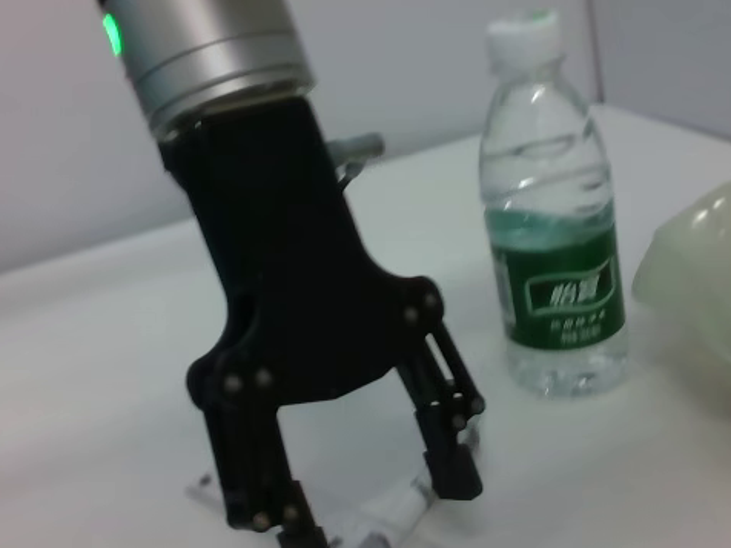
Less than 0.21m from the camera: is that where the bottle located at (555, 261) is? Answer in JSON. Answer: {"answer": false}
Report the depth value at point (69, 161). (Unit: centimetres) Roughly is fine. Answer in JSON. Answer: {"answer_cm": 78}
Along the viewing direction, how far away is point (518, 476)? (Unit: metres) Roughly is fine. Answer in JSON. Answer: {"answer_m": 0.40}
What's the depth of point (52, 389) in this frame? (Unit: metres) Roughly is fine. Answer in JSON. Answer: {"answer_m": 0.57}
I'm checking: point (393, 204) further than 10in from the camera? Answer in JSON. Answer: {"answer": true}
